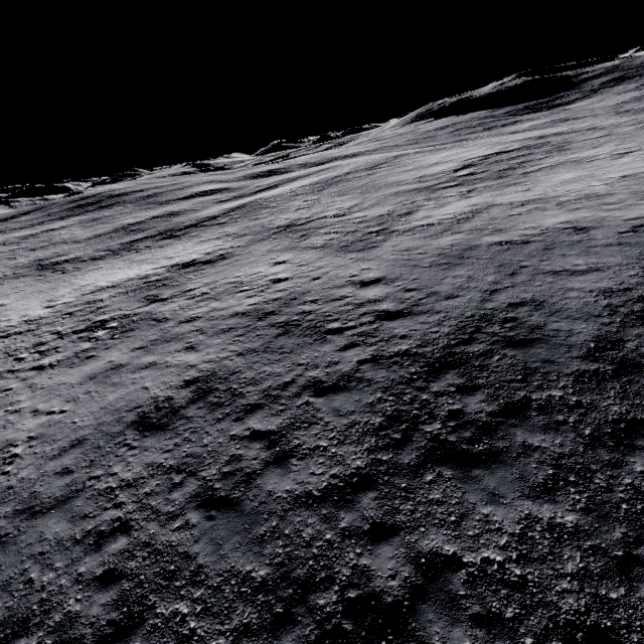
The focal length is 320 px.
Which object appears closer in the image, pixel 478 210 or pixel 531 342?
pixel 531 342

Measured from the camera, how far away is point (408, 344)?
10.6 metres

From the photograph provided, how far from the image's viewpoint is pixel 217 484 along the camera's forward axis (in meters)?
8.05

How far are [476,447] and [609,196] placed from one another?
53.0ft

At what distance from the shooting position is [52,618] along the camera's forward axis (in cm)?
640

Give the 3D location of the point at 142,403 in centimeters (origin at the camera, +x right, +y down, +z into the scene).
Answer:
(-634, 286, 1136)

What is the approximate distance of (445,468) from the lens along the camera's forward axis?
23.3 ft

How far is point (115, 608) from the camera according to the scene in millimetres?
6324

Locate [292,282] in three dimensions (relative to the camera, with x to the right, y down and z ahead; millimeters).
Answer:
(-1595, -2135, 17297)

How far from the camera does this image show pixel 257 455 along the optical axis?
8492mm

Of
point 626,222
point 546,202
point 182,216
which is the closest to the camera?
point 626,222

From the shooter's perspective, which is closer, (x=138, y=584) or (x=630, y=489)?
(x=630, y=489)

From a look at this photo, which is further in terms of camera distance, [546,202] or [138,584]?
[546,202]

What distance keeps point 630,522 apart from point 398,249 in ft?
44.9

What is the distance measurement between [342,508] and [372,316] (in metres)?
7.13

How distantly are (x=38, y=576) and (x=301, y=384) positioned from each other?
7379mm

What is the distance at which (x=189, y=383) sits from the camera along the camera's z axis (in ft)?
38.4

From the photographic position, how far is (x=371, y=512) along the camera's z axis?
22.0 feet

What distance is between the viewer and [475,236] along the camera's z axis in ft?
51.5

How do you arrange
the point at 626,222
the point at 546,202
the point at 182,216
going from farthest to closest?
the point at 182,216 > the point at 546,202 > the point at 626,222

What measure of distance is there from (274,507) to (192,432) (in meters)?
3.81

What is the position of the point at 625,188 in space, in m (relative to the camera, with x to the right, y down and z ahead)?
(15.13, -6.65, 16.06)

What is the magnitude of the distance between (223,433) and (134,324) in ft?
38.4
